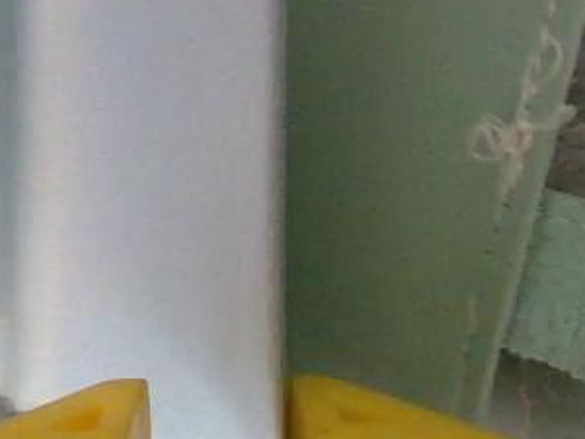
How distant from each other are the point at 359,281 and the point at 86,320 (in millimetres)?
37

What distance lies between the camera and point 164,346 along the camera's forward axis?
99 mm

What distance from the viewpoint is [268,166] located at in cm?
8.6

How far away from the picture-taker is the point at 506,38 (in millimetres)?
86

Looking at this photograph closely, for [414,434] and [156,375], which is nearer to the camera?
[414,434]

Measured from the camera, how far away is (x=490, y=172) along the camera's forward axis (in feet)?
0.30

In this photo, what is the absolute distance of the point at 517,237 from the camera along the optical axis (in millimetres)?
93

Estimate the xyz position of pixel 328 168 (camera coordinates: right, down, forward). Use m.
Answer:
(0.004, -0.007, 0.097)

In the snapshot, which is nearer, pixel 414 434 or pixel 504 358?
pixel 414 434

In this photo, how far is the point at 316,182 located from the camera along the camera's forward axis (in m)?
0.10

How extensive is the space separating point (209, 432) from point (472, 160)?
0.05 metres

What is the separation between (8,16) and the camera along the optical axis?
94 mm

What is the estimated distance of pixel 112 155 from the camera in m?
0.09

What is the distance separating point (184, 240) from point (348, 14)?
33 mm

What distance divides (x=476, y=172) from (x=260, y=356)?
0.109 ft

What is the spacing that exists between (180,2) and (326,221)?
1.34 inches

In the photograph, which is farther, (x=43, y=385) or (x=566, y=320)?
(x=43, y=385)

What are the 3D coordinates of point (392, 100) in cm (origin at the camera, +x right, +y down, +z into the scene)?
(1.2, -1.4, 9.2)

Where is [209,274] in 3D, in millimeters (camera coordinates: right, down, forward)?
(-10, 6, 92)

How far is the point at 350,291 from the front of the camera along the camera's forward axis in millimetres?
102

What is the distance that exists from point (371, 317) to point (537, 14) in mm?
42
